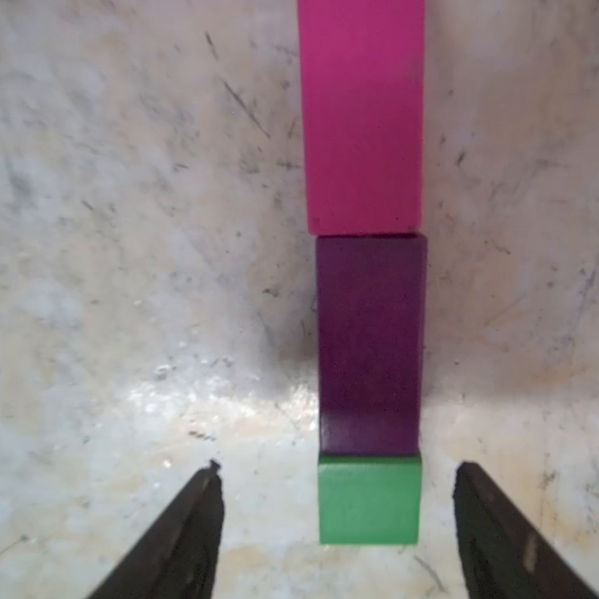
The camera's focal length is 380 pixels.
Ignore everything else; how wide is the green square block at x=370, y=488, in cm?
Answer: 2.9 cm.
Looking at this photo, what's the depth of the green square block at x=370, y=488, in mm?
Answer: 111 mm.
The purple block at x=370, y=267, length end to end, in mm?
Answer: 59 mm.
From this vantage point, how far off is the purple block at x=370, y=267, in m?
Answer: 0.100 m.
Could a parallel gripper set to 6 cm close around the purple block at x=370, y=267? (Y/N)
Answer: Y.
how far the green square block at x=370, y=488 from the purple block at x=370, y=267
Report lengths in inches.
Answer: 2.4 in.
